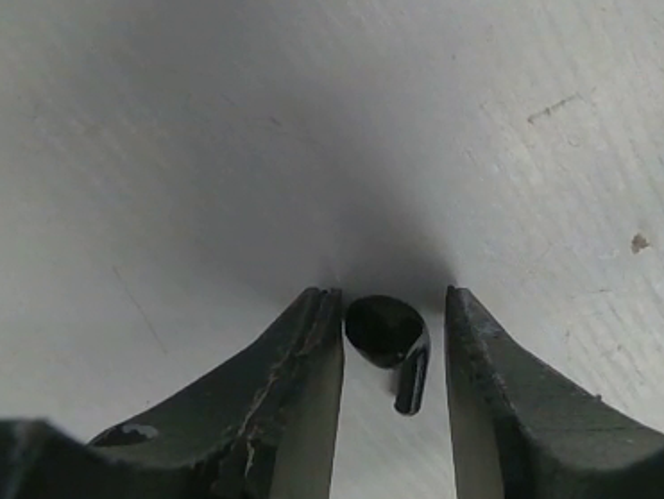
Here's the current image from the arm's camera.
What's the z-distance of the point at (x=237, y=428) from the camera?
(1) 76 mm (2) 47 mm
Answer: 1
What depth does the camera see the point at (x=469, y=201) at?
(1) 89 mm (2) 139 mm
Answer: 2
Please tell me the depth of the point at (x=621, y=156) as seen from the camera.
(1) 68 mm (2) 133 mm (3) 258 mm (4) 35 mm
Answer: 2
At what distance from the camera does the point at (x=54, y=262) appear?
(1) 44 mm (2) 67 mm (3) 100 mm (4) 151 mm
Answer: 4
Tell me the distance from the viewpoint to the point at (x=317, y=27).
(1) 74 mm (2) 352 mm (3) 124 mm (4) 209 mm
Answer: 3
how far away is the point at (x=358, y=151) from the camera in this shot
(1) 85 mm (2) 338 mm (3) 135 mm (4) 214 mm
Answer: 3
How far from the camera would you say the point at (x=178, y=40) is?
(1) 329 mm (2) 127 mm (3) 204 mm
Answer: 2
